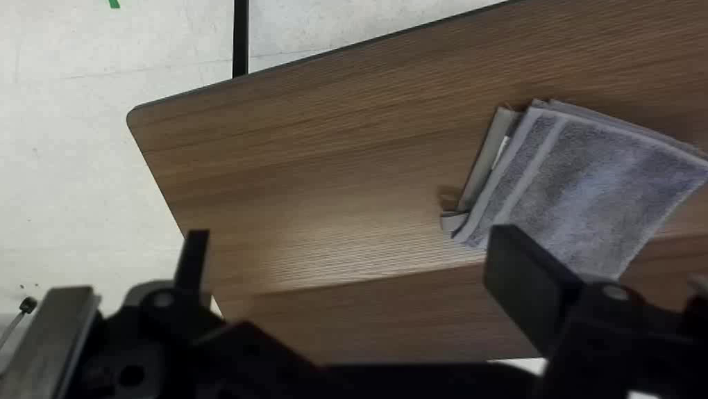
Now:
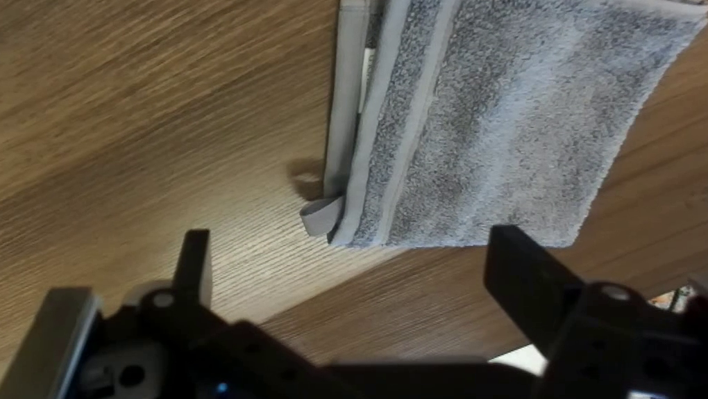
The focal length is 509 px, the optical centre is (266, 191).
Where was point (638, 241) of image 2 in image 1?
[671, 304]
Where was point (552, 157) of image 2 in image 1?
[608, 226]
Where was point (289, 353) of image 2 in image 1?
on the gripper
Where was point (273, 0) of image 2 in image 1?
[460, 99]
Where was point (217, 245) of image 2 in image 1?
[382, 222]
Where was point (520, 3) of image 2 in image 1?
[600, 135]
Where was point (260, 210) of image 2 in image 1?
[415, 208]
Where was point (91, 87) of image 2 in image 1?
[347, 119]
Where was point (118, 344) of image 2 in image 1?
on the gripper
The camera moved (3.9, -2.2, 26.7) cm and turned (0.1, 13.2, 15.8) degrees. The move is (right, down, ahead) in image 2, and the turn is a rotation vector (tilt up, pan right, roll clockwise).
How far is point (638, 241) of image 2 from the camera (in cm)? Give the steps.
Match in image 1: (671, 304)
Lens distortion: small
Without the rotation = (671, 304) rotated by (-0.1, -13.2, -15.8) degrees = (520, 205)
Shift in x = 520 - 638 = -118 px
Pixels from centre = 520 - 266 = 254 px
Depth = (focal length × move right - pixels from centre × move ahead) / shift = (509 × 3.9 - 254 × 26.7) / (-118) = (1985.1 - 6781.8) / (-118) = -4796.7 / (-118) = 40.6 cm
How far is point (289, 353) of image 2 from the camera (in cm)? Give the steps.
Match in image 1: it moves with the camera, so can't triangulate
Depth by eye ≈ 9.0 cm
